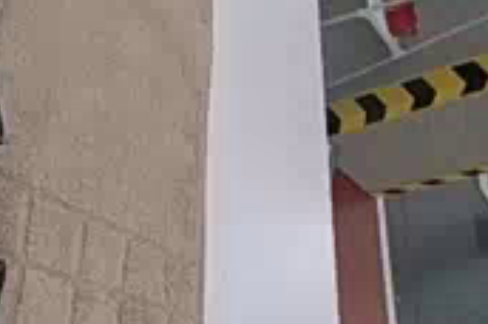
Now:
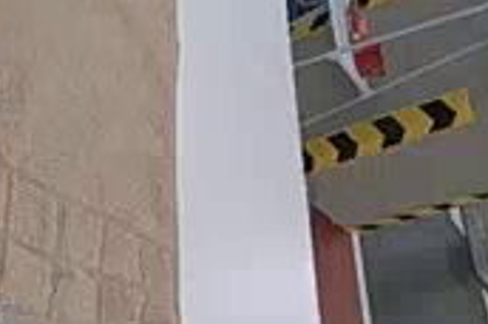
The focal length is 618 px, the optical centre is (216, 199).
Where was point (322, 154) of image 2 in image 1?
[348, 116]
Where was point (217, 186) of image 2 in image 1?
[232, 118]
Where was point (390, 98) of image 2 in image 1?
[422, 58]
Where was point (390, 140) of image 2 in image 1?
[419, 103]
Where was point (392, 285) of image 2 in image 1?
[416, 252]
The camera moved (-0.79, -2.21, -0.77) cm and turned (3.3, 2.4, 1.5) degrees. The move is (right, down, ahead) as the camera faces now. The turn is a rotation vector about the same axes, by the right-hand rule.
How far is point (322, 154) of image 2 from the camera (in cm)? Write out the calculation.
Match in image 1: (348, 116)
Lens distortion: small
With the camera's turn undone = (348, 116) rotated by (-3.3, -2.4, -1.5) degrees = (319, 149)
Shift in y = 149 − 154 = -5 px, too small to triangulate
Depth ≈ 247.3 cm
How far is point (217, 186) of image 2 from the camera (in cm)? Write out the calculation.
Match in image 1: (232, 118)
Lens distortion: small
With the camera's turn undone = (232, 118) rotated by (-3.3, -2.4, -1.5) degrees = (204, 154)
Shift in y = 154 − 186 = -32 px
Pixels from centre = 154 − 199 = -45 px
Depth = (focal length × move down − pixels from centre × move ahead) ÷ shift = (618 × (-2.21) − (-45) × (-0.77)) ÷ (-32) = (-1365.78 − 34.65) ÷ (-32) = -1400.43 ÷ (-32) = 43.8 cm
